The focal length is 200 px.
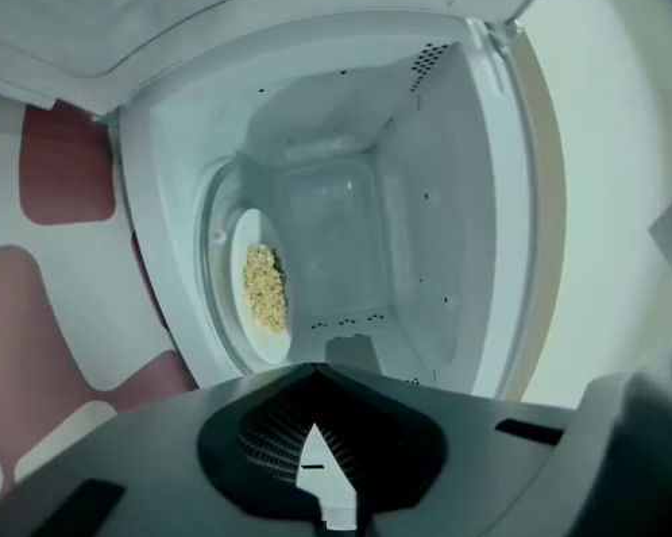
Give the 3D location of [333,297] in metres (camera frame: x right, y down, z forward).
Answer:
(-0.003, 0.055, 0.381)

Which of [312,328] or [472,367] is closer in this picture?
[472,367]

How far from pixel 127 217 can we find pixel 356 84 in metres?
0.19

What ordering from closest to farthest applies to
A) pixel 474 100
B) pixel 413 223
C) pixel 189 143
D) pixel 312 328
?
pixel 474 100 < pixel 189 143 < pixel 413 223 < pixel 312 328

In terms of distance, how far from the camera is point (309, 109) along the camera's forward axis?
162mm

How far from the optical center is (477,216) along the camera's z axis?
11.3cm

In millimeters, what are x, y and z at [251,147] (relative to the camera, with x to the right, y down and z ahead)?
(-93, -138, 197)

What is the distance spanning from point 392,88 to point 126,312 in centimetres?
24.0

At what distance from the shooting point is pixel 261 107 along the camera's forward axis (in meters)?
0.14

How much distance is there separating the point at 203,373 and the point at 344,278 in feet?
0.93

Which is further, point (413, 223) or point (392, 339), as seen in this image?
point (392, 339)

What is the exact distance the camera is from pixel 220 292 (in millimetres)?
127

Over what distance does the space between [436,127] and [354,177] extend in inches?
8.22

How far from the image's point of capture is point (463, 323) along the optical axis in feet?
0.48

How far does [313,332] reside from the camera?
0.34 meters

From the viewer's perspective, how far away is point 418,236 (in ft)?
0.79

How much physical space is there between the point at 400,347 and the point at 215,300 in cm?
25.8

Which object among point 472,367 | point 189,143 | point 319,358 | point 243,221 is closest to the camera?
point 189,143

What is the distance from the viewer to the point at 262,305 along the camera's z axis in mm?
182

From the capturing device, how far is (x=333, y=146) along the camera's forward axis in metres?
0.27

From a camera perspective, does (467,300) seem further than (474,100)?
Yes

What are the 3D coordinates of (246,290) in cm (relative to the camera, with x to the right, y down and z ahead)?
(-7.7, 2.0, 16.4)

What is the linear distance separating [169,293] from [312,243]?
0.27 m
